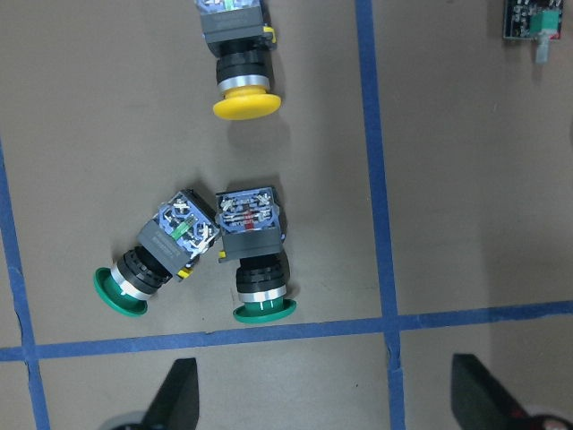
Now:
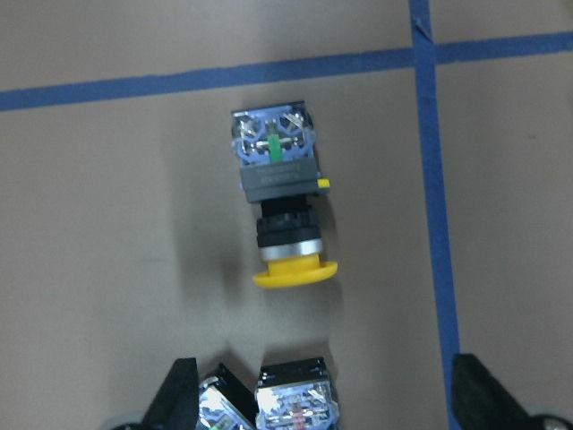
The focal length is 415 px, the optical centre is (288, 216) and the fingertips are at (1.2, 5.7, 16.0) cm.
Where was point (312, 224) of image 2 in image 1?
[258, 62]
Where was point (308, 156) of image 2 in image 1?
[255, 5]
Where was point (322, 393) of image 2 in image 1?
[267, 198]
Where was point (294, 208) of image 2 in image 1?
[243, 49]
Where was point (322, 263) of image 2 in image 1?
[268, 94]
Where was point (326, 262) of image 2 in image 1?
[271, 94]
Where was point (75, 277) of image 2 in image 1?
[76, 119]
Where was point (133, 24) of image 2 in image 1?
out of view
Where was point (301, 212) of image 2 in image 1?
[249, 52]
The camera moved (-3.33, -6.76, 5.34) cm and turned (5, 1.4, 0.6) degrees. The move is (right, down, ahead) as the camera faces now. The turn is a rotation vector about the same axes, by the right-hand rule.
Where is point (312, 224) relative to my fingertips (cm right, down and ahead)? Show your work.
Match in image 1: (258, 62)
Lens distortion: small
Corrected for the turn = (258, 62) rotated by (-5, -1.4, -0.6) degrees = (247, 102)
Shift in y = 102 - 224 = -122 px
Pixels from centre = 102 - 216 = -114 px
Depth = (focal length · move down - pixels from centre · move ahead) / shift = (415 · (-6.76) - (-114) · 5.34) / (-122) = (-2805.4 - (-608.76)) / (-122) = -2196.64 / (-122) = 18.0 cm
Right of the camera = (x - centre x) · depth / focal length = (312 - 288) · 18.0 / 415 = 1.0 cm
Down from the camera = (y - centre y) · depth / focal length = (224 - 216) · 18.0 / 415 = 0.3 cm
From the fingertips = (right, down, depth) - fingertips = (1.0, 0.3, 18.0) - (1.2, 5.7, 16.0) = (-0.2, -5.4, 2.0) cm
Would closing now pinch that exact spot? no
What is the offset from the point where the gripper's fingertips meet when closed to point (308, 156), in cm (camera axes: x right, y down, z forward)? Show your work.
Match in image 1: (255, 5)
Lens distortion: small
Corrected for the turn = (255, 5) rotated by (-5, -1.4, -0.6) degrees = (244, 49)
Shift in y = 49 - 156 = -107 px
Pixels from centre = 49 - 216 = -167 px
Depth = (focal length · move down - pixels from centre · move ahead) / shift = (415 · (-6.76) - (-167) · 5.34) / (-107) = (-2805.4 - (-891.78)) / (-107) = -1913.62 / (-107) = 17.9 cm
Right of the camera = (x - centre x) · depth / focal length = (308 - 288) · 17.9 / 415 = 0.9 cm
Down from the camera = (y - centre y) · depth / focal length = (156 - 216) · 17.9 / 415 = -2.6 cm
From the fingertips = (right, down, depth) - fingertips = (0.9, -2.6, 17.9) - (1.2, 5.7, 16.0) = (-0.3, -8.3, 1.9) cm
Would closing now pinch that exact spot? no
